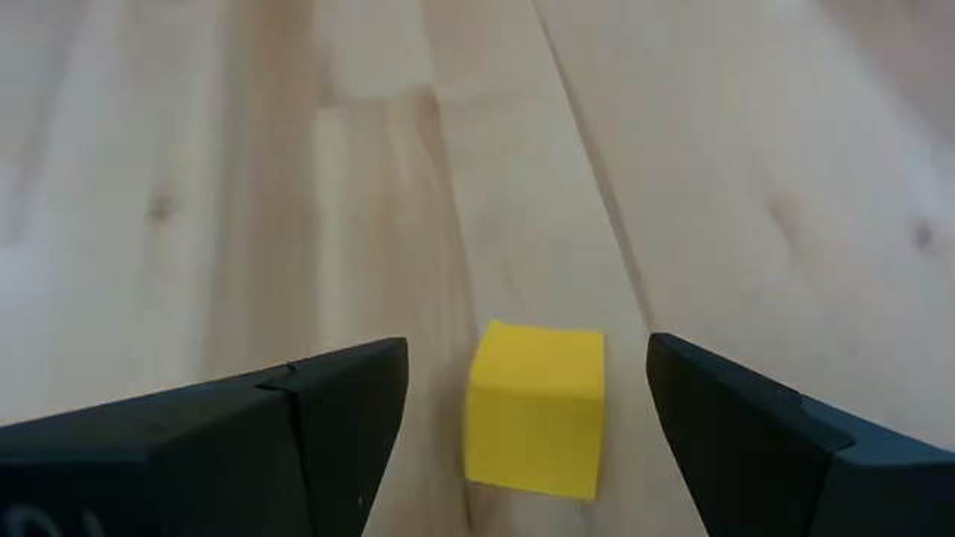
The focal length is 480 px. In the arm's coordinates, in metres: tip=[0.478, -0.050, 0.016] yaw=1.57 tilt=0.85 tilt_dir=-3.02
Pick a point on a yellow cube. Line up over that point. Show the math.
Yellow cube: pixel (536, 406)
Spot straight below the gripper: (527, 359)
Gap right in the picture: about 0.001 m
Gap up in the picture: about -0.011 m
Picture right, in the arm's axes = (cos(yaw), sin(yaw)) = (cos(1.57), sin(1.57)) = (0.001, 1.000)
Picture up, in the arm's axes = (-sin(yaw), cos(yaw)) = (-1.000, 0.001)
Move = gap right * picture right + gap up * picture up = 0.001 * (0.001, 1.000) + (-0.011) * (-1.000, 0.001) = (0.011, 0.001) m
Target = tip + move = (0.478, -0.050) + (0.011, 0.001) = (0.489, -0.049) m
Distance to move = sqrt(0.011^2 + 0.001^2) = 0.011 m
Lined up before moving (within 0.02 m)? 0.011 < 0.02, so yes
